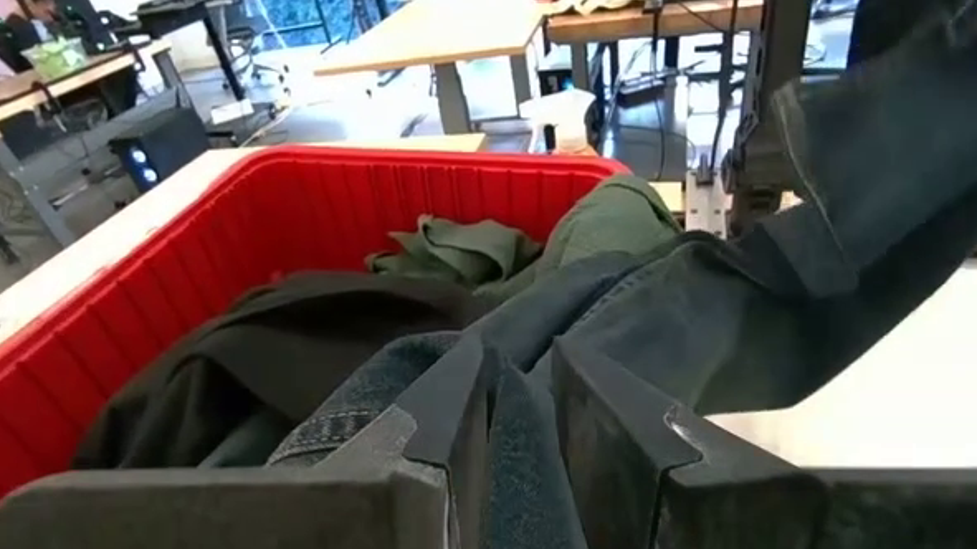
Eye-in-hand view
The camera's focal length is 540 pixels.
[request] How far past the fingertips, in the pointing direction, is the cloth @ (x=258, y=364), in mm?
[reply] 192
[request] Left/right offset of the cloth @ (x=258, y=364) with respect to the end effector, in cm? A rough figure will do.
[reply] 14 left
